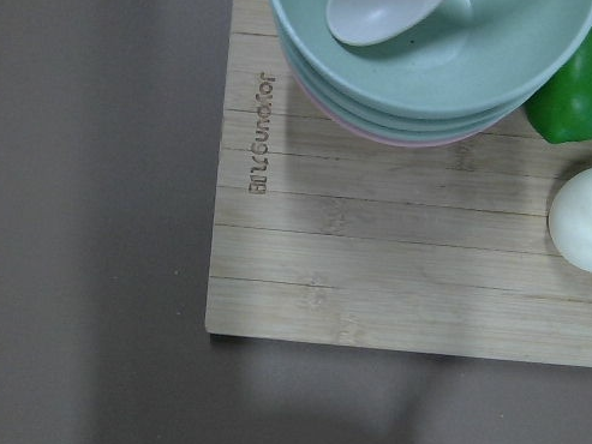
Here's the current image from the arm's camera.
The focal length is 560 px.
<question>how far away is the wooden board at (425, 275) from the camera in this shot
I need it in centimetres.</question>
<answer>About 31.9 centimetres</answer>
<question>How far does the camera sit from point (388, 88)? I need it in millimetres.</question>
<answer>About 258 millimetres</answer>
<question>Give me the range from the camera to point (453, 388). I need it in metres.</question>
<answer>About 0.330 metres</answer>
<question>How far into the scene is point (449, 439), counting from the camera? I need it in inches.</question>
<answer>About 13.0 inches</answer>
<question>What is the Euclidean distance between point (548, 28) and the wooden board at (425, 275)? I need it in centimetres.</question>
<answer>About 14.6 centimetres</answer>
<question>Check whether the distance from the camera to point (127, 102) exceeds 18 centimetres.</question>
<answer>Yes</answer>
